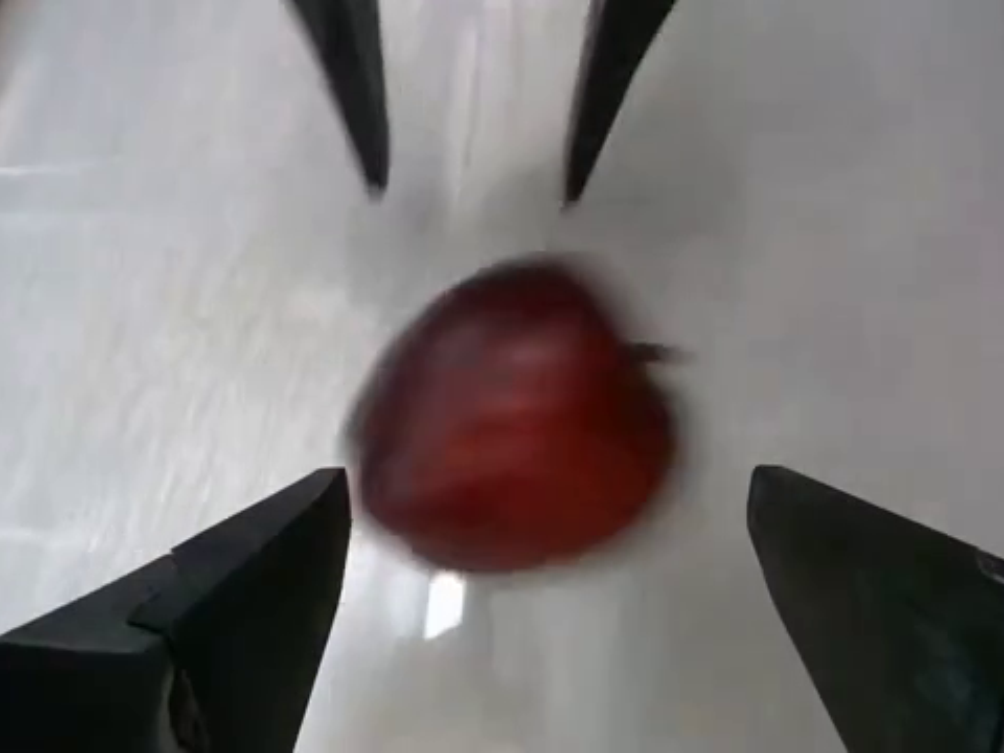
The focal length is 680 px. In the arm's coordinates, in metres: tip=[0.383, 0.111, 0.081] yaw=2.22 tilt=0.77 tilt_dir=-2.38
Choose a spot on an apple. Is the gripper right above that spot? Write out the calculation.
Apple: at (519, 444)
Where the gripper would land: (556, 575)
Error right in the image ≈ -0.006 m
Error up in the image ≈ 0.017 m
Image right, in the arm's axes = (cos(yaw), sin(yaw)) = (cos(2.22), sin(2.22)) = (-0.605, 0.797)
Image up, in the arm's axes = (-sin(yaw), cos(yaw)) = (-0.797, -0.605)
Move = error right · image right + error up · image up = -0.006 · (-0.605, 0.797) + 0.017 · (-0.797, -0.605) = (-0.010, -0.015) m
Goal = tip + move = (0.383, 0.111) + (-0.010, -0.015) = (0.373, 0.096) m
Length of the move = √((-0.010)² + (-0.015)²) = 0.018 m
Lined up (within 0.02 m)? 0.018 < 0.02, so yes
